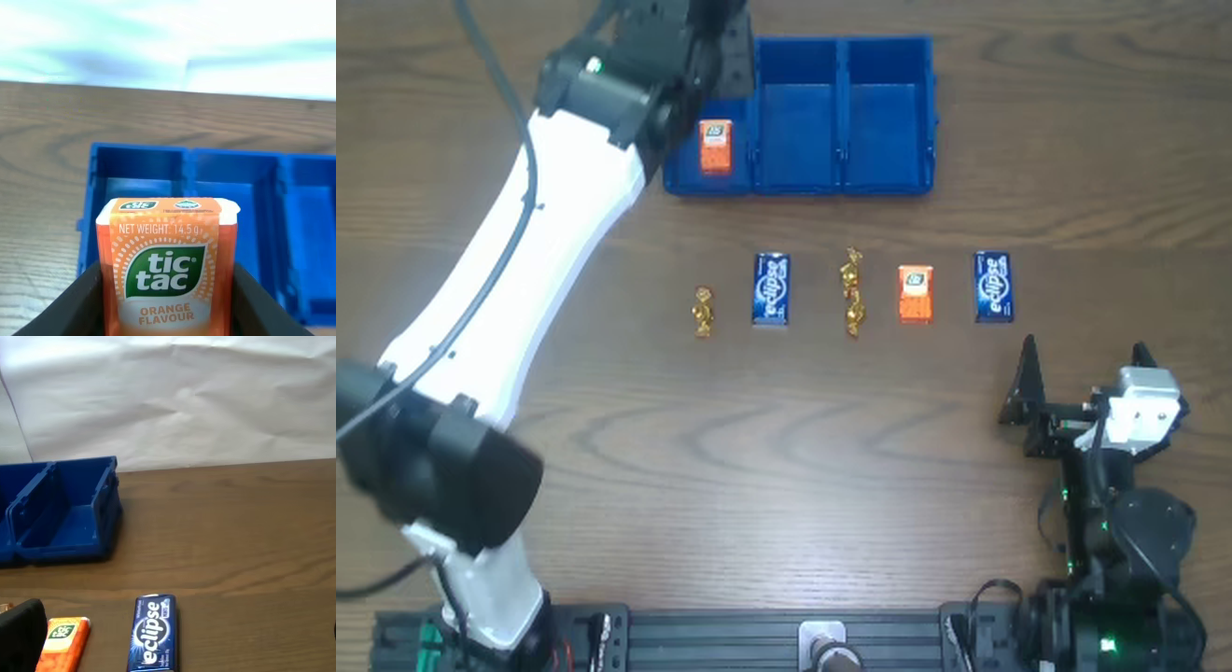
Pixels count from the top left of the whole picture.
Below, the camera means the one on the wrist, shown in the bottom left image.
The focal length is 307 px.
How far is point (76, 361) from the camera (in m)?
0.508
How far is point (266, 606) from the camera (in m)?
0.311
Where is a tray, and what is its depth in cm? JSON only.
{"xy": [65, 526], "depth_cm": 45.4}
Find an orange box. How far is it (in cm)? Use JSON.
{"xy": [65, 639], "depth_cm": 26.8}
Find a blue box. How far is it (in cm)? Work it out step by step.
Location: (153, 634)
Opposite edges: (132, 633), (177, 633)
Size in the image = 177 - 132 = 45 px
Actual size: about 3.9 cm
Distance from the camera = focal length * actual size / size in the image = 307 * 3.9 / 45 = 26.6 cm
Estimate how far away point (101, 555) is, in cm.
36.9
